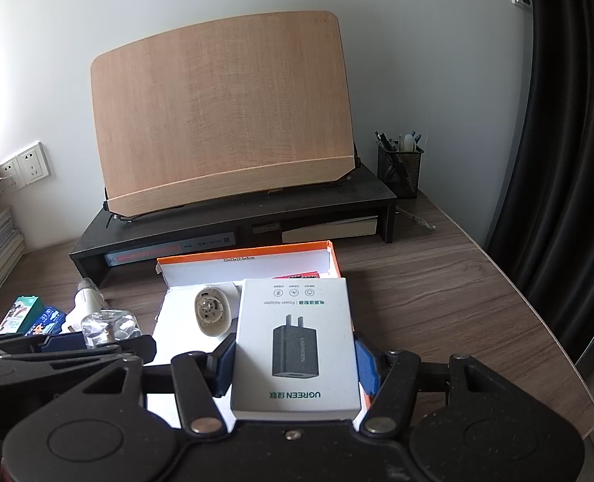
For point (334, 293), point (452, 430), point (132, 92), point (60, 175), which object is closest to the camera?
point (452, 430)

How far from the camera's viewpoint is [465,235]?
439 mm

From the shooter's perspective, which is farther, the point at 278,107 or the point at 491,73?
the point at 491,73

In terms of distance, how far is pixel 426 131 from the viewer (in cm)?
57.2

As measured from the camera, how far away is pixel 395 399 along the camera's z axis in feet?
0.205

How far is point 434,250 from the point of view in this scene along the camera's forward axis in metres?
0.413

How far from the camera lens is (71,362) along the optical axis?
0.089 metres

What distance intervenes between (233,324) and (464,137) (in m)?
0.634

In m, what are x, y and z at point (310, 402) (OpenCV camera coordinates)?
(0.006, 0.061, 0.101)

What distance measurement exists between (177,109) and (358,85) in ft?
1.085

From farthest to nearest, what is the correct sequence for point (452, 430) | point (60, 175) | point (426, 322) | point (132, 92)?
point (60, 175), point (132, 92), point (426, 322), point (452, 430)

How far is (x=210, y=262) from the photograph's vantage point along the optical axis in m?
0.368

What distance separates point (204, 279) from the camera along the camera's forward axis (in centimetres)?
37.9

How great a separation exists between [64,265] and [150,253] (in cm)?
23.6

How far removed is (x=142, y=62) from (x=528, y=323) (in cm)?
63.6

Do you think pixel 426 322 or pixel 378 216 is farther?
pixel 378 216

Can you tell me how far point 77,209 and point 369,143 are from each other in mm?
644

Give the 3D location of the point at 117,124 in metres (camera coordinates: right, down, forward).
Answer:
(-0.269, -0.183, 0.367)

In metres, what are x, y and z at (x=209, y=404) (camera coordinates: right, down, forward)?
(-0.021, 0.039, 0.062)

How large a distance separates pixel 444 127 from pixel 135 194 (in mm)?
618

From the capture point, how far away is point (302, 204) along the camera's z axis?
39.5 centimetres

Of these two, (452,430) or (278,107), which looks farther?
(278,107)

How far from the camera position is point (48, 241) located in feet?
1.797
